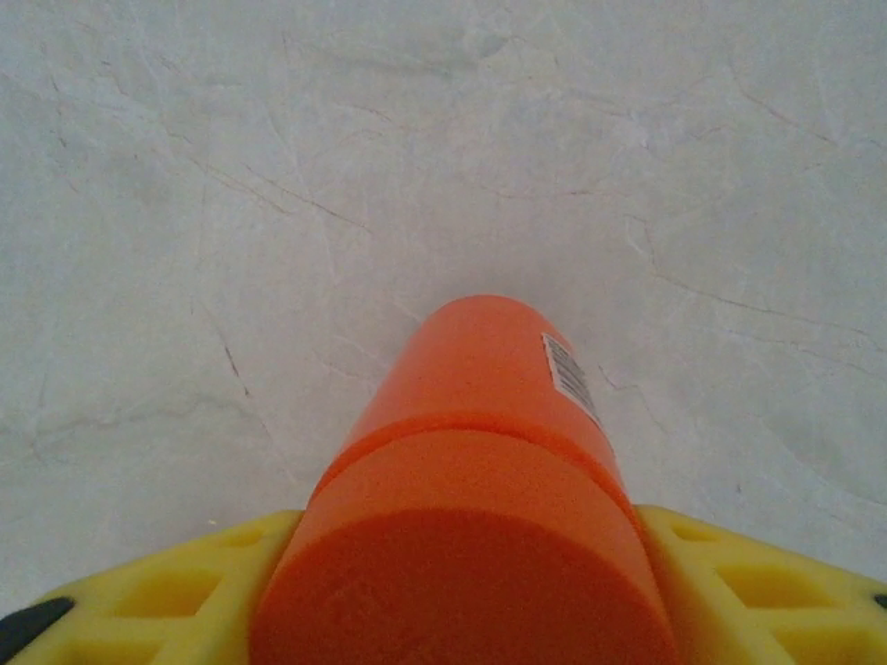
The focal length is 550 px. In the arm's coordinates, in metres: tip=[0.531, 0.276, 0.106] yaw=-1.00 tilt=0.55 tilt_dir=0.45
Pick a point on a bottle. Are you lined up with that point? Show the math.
Bottle: pixel (485, 402)
Where the gripper would land: (445, 539)
Error right in the image ≈ 0.005 m
Error up in the image ≈ 0.023 m
Image right, in the arm's axes = (cos(yaw), sin(yaw)) = (cos(-1.00), sin(-1.00)) = (0.540, -0.841)
Image up, in the arm's axes = (-sin(yaw), cos(yaw)) = (0.841, 0.540)
Move = error right × image right + error up × image up = 0.005 × (0.540, -0.841) + 0.023 × (0.841, 0.540) = (0.022, 0.008) m
Goal = tip + move = (0.531, 0.276) + (0.022, 0.008) = (0.553, 0.284) m
Length of the move = √(0.022² + 0.008²) = 0.023 m
Lined up (within 0.02 m)? 0.023 ≥ 0.02, so no
